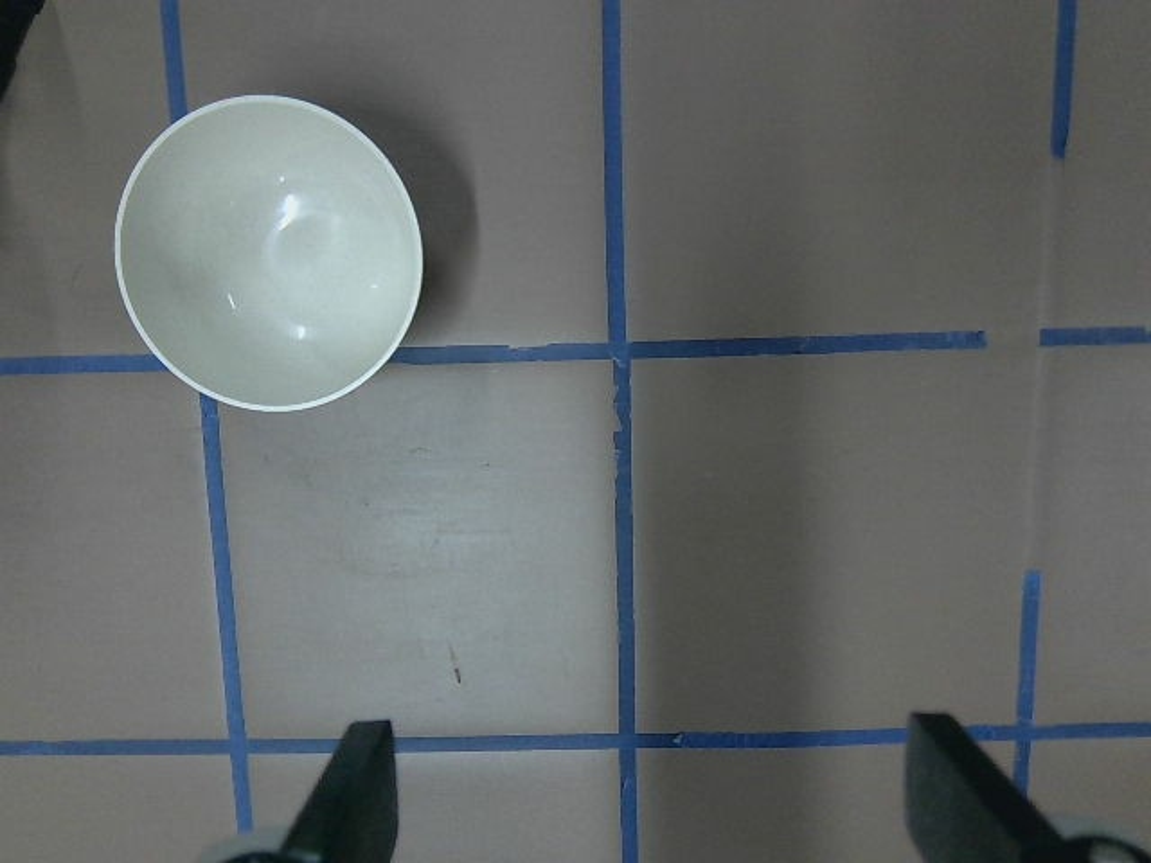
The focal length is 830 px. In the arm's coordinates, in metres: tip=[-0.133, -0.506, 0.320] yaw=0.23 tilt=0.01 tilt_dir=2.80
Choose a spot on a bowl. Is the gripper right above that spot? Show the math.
Bowl: pixel (270, 259)
Going straight down, the gripper lands at: (611, 473)
Offset right in the picture ~ -0.189 m
Offset up in the picture ~ 0.126 m
Picture right, in the arm's axes = (cos(yaw), sin(yaw)) = (cos(0.23), sin(0.23)) = (0.974, 0.228)
Picture up, in the arm's axes = (-sin(yaw), cos(yaw)) = (-0.228, 0.974)
Move = offset right * picture right + offset up * picture up = -0.189 * (0.974, 0.228) + 0.126 * (-0.228, 0.974) = (-0.213, 0.080) m
Target = tip + move = (-0.133, -0.506) + (-0.213, 0.080) = (-0.346, -0.426) m
Distance to move = sqrt((-0.213)**2 + 0.080**2) = 0.228 m
Lined up (within 0.02 m)? 0.228 >= 0.02, so no
